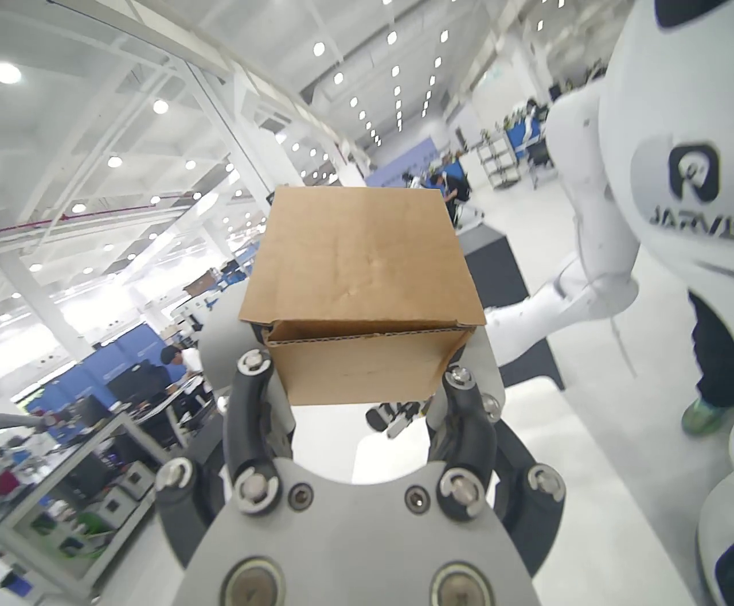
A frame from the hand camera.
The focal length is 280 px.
Report the depth value at the point at x=158, y=202. In feet, please.
Answer: 24.6 ft
depth from camera for the point at x=322, y=151
In feet, please.
Answer: 24.9 ft
Check which of the point at x=113, y=563 and the point at x=121, y=356 is farther from the camera.
Answer: the point at x=121, y=356
What's the z-distance of the point at x=649, y=394 from the camera, in feet?
Answer: 3.6 ft
please estimate depth for the point at x=519, y=69
In feet, please.
Answer: 19.5 ft
Estimate how far from the lens the point at x=380, y=102 is. In feet, please.
Answer: 24.0 ft
